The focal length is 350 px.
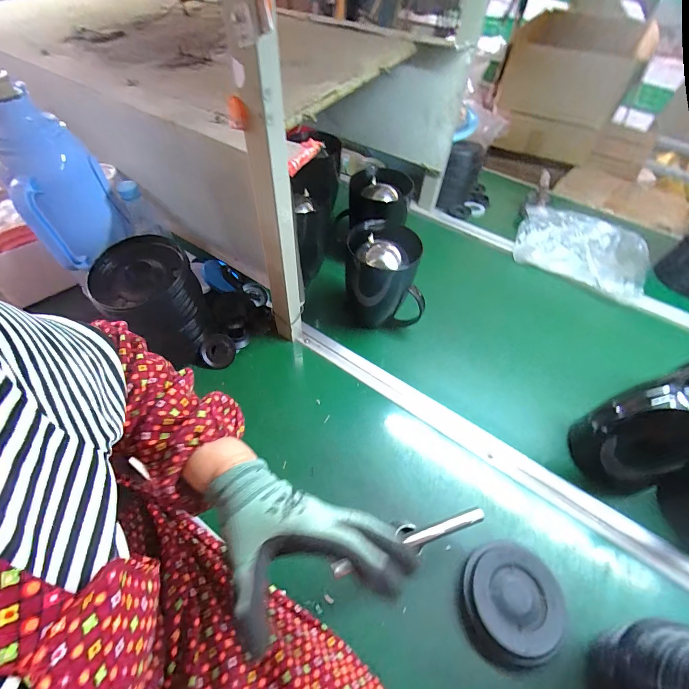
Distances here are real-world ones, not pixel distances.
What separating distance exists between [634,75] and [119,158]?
1669 millimetres

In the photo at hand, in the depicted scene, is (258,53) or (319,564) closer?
(258,53)

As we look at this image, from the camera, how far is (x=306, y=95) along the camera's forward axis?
0.59 metres

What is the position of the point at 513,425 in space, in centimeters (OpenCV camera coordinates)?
(30.3, 14.5, 62.8)

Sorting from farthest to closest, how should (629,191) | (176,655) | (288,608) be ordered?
(629,191) > (288,608) > (176,655)

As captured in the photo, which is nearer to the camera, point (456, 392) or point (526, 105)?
point (456, 392)

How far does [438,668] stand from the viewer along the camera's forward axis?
0.41 m

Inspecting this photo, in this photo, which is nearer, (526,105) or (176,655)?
(176,655)

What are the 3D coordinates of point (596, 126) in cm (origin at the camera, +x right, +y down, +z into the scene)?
(97.1, -84.0, 135.2)

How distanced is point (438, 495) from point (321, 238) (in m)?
0.53

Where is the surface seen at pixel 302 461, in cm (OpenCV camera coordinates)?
(-6.6, 18.5, 55.6)

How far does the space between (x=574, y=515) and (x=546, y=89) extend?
5.038 ft

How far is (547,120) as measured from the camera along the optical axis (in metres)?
1.41

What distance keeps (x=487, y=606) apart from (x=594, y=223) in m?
0.90

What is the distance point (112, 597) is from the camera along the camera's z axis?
0.21 meters

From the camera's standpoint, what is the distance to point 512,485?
0.55m

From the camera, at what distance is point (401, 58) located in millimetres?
708

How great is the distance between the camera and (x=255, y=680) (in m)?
0.32

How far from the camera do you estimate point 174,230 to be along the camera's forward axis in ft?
2.47

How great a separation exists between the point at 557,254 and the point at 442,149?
385mm

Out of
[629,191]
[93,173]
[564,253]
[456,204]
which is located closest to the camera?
[93,173]

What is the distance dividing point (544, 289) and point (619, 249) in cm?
23.0

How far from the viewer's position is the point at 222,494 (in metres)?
0.30
